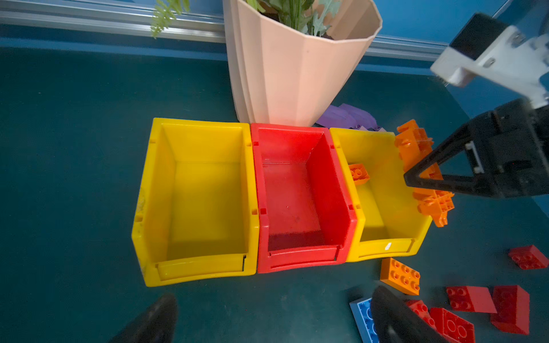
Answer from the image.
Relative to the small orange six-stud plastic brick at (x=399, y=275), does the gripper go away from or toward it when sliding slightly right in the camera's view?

toward

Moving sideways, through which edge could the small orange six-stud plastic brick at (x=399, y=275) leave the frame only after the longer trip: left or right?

left

